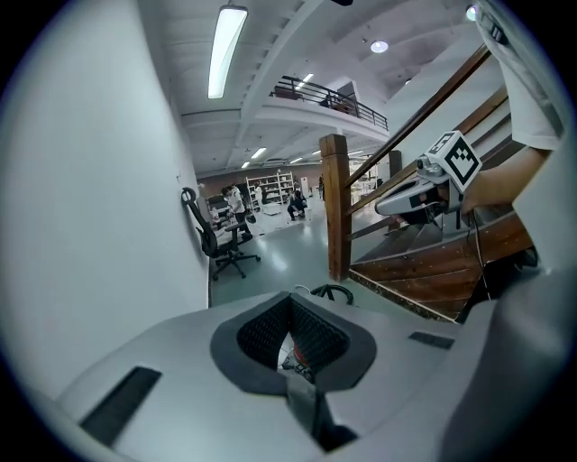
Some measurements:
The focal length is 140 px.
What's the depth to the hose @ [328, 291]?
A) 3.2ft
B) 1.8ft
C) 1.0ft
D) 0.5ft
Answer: A
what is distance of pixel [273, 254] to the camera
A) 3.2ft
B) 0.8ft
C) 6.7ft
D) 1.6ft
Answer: C
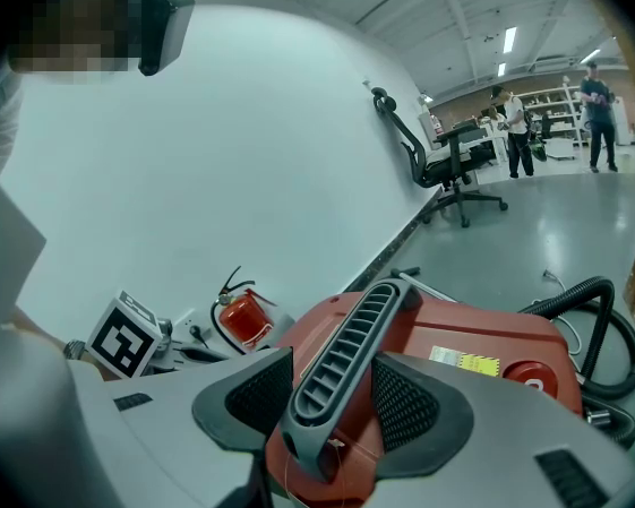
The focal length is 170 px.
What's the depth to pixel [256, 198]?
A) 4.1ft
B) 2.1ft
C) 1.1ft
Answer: B
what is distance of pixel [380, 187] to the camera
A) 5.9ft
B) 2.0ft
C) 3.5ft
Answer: C
